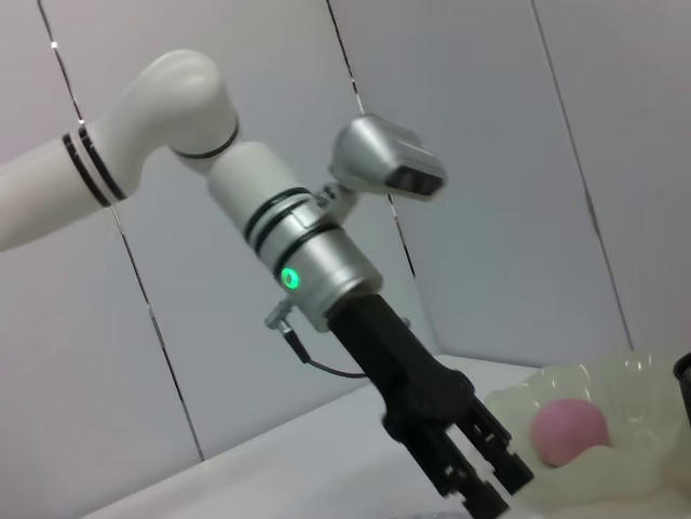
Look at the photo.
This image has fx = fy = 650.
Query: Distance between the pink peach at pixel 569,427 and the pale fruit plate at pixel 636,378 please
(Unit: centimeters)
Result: 12.1 cm
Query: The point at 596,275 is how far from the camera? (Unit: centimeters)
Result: 72.1 cm
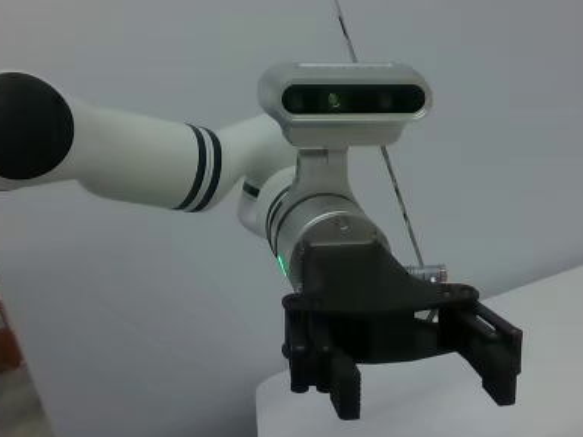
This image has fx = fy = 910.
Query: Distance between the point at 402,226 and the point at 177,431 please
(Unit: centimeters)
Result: 31.3 cm
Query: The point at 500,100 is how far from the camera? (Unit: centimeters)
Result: 92.1 cm
